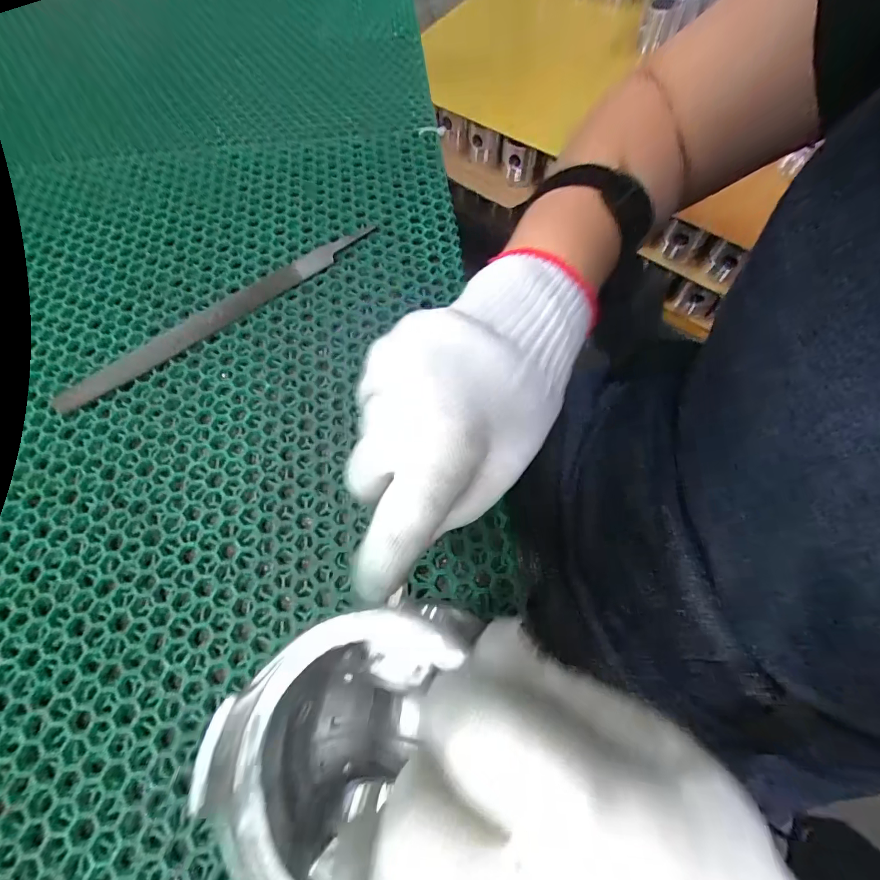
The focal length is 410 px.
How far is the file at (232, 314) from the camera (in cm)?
28.0
